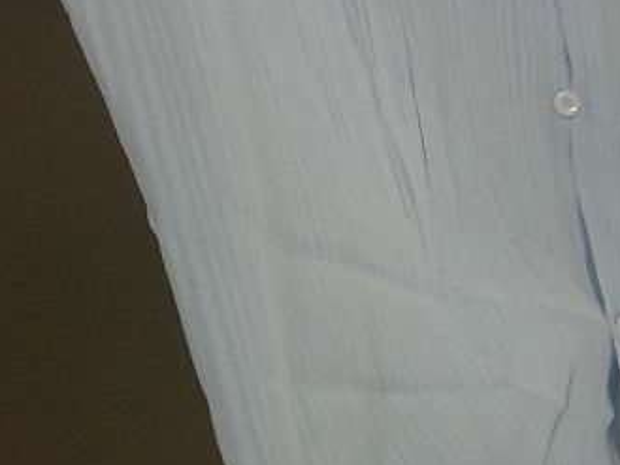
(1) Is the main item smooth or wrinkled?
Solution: It is wrinkled, with several creases.
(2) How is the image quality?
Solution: Dim and slightly soft
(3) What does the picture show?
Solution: A light blue, finely striped garment with a clear button lies against a dark brown background.
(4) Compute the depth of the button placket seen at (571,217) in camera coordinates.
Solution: Depth: 0.366 meters.
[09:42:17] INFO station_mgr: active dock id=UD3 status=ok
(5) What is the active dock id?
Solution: UD3
